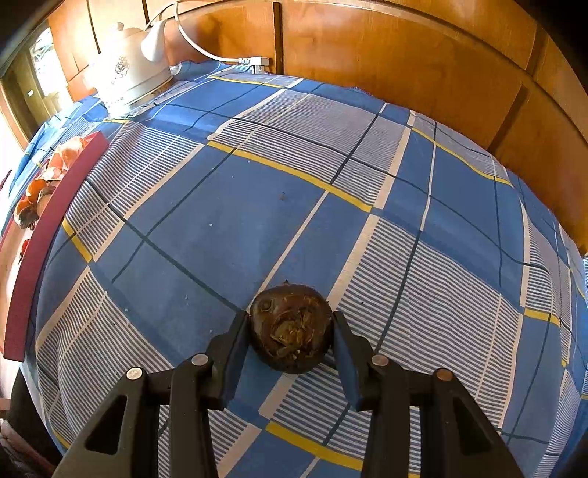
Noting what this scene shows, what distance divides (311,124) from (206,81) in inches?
9.18

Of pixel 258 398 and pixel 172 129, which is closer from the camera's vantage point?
pixel 258 398

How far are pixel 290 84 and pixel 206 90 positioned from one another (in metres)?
0.13

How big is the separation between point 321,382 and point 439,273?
0.358 feet

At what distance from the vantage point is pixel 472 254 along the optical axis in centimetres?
14.2

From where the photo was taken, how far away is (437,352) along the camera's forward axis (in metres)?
0.11

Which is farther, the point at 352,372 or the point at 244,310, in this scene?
the point at 244,310

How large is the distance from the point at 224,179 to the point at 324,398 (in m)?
0.17

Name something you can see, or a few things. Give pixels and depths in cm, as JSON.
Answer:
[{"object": "dark brown round fruit", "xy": [291, 328], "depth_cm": 10.1}]

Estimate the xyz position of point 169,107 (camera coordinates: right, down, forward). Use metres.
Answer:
(-0.168, -0.209, 0.233)

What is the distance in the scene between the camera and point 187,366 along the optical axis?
0.07 m

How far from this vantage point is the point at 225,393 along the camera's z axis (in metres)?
0.07

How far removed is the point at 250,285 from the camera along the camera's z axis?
133mm

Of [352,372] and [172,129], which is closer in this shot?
[352,372]

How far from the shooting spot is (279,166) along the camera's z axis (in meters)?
0.18

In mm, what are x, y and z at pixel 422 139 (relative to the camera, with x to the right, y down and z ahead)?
(157, -138, 205)

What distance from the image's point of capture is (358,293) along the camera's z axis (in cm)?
13.1

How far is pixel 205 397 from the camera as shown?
61 millimetres
